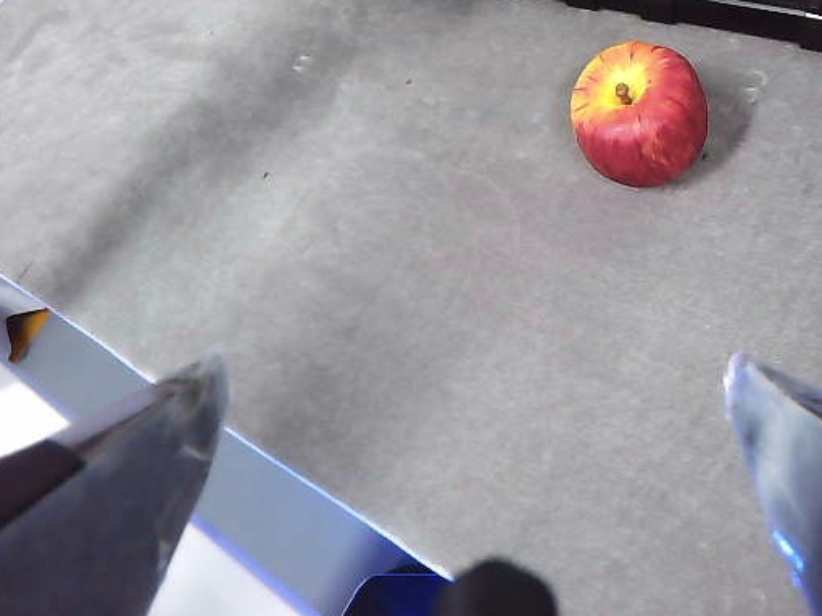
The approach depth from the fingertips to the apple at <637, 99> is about 24.7 centimeters.
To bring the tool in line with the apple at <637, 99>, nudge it right.
